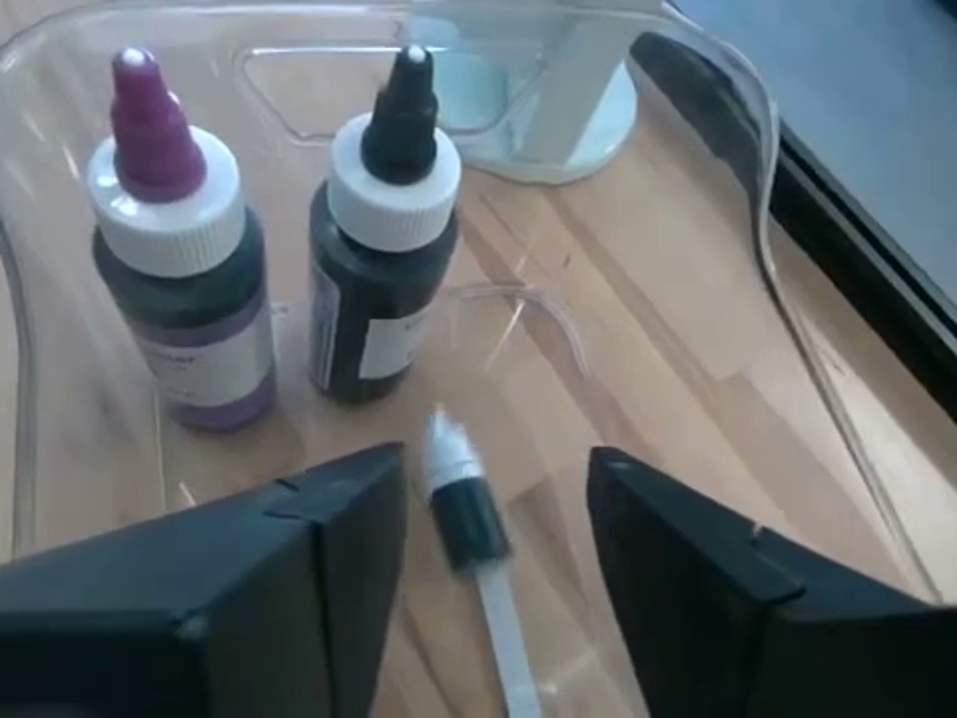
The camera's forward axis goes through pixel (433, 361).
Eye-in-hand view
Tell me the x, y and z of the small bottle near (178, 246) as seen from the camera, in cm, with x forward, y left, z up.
(12.0, 5.0, 2.2)
